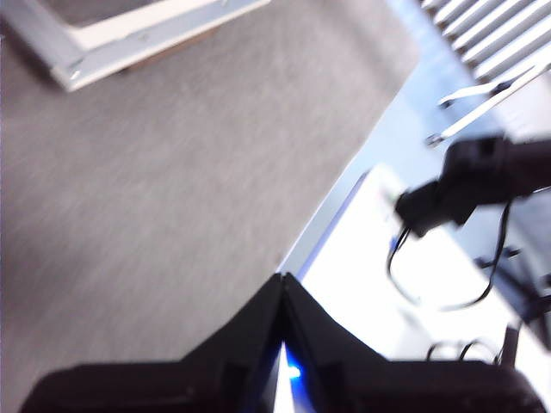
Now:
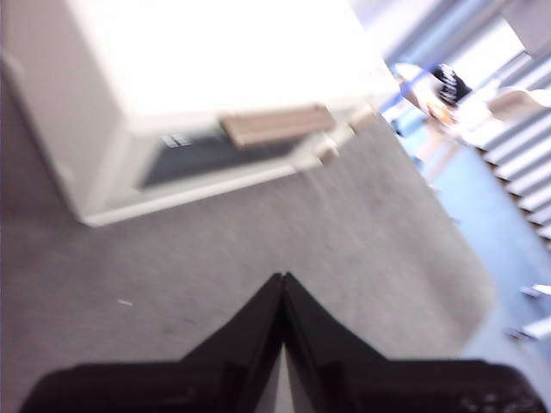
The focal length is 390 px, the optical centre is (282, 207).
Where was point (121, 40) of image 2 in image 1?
out of view
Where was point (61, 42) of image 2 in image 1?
out of view
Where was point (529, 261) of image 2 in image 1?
[444, 74]
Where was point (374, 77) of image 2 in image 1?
out of view
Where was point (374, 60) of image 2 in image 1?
out of view
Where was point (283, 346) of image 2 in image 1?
on the gripper
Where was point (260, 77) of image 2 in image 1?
out of view
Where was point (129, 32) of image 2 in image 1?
out of view
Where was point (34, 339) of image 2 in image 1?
out of view
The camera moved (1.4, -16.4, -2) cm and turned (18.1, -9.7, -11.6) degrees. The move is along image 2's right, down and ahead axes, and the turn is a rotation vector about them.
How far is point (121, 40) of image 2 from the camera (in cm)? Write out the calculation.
Same point in image 1: out of view, so can't triangulate
Depth by eye ≈ 27.3 cm
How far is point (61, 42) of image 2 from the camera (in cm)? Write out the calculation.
Same point in image 1: out of view, so can't triangulate
Depth by eye ≈ 29.3 cm
